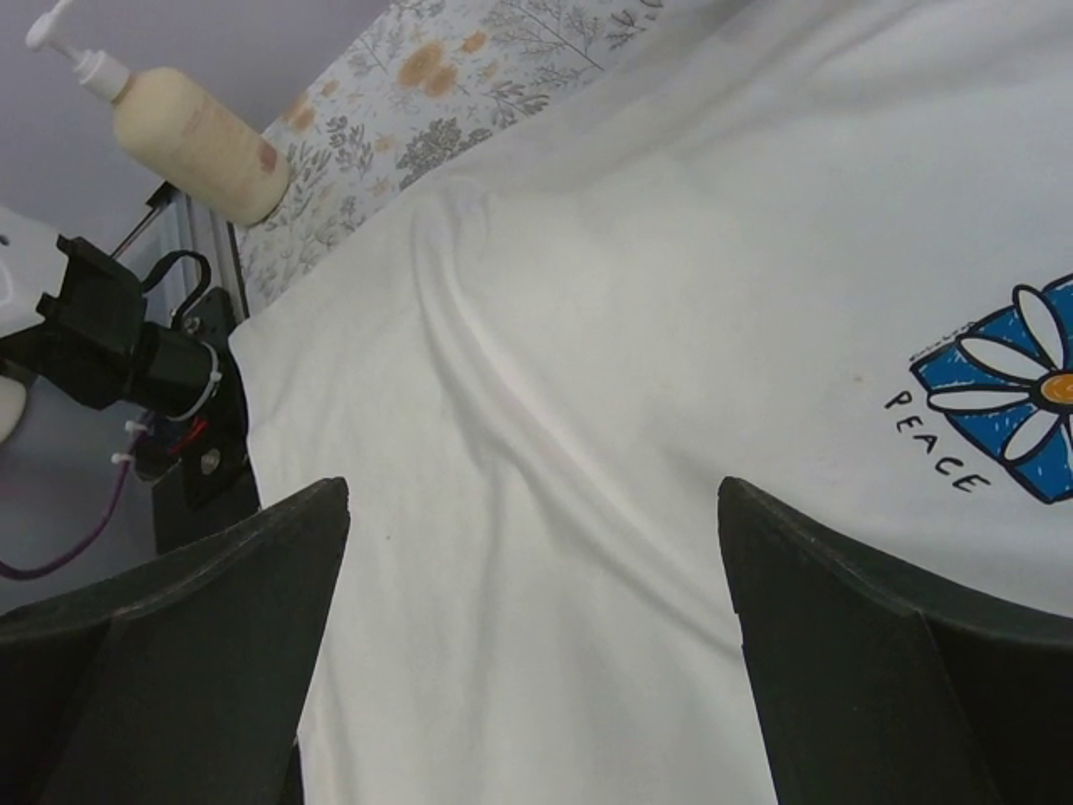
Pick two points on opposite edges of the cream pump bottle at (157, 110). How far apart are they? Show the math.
True span ≈ 7.3 cm
Endpoints: (128, 153), (183, 75)
Apparent span = √((183 - 128)² + (153 - 75)²) = 95 px
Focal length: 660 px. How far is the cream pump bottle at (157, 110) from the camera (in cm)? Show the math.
Distance from the camera = focal length · true span / apparent span = 660 · 7.3 / 95 = 50.7 cm
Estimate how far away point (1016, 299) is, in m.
0.248
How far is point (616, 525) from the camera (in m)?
0.296
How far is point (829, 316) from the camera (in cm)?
28.4
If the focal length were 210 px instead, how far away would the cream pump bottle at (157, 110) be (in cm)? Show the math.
Distance from the camera = focal length · true span / apparent span = 210 · 7.3 / 95 = 16.1 cm
